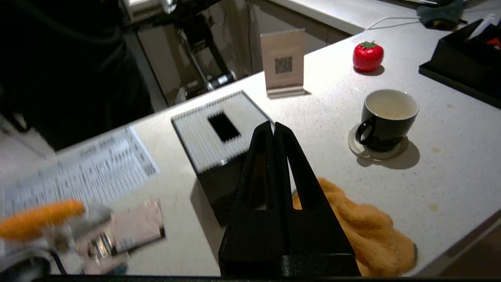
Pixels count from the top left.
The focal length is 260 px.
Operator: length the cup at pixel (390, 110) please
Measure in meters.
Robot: 0.12 meters
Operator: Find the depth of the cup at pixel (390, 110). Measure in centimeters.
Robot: 48 centimeters
